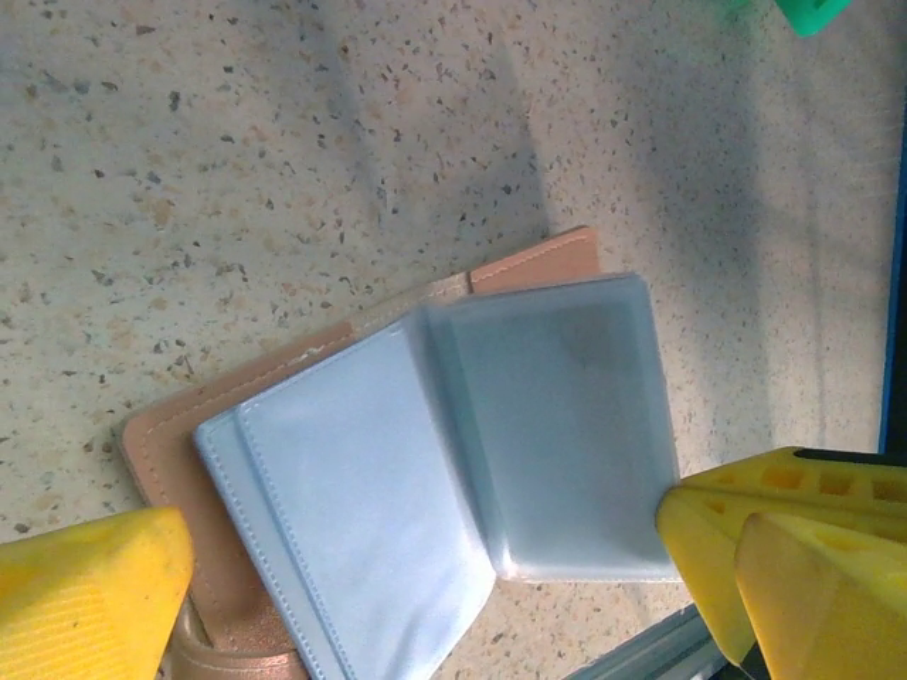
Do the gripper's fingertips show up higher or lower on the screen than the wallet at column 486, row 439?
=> Lower.
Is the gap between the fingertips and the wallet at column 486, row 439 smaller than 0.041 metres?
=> No.
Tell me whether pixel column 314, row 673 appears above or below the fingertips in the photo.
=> Below.
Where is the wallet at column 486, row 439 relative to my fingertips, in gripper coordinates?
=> Right by 0.007 metres; down by 0.029 metres; forward by 0.066 metres.
